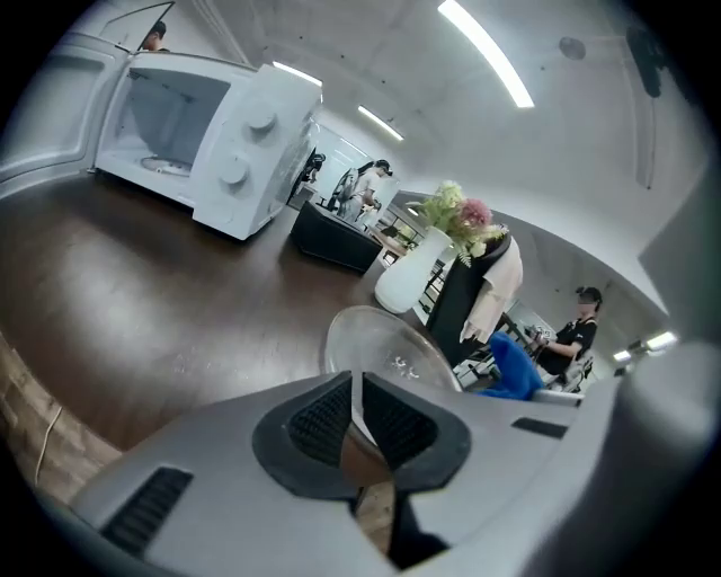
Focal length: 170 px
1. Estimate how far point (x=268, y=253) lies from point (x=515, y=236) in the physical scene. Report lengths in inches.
173 inches
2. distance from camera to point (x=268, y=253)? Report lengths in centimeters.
28 centimeters
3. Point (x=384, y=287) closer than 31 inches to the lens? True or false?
true
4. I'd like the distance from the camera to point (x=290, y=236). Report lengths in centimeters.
40 centimeters
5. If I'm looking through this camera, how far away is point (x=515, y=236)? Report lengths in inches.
109 inches
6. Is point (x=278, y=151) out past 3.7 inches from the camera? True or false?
true
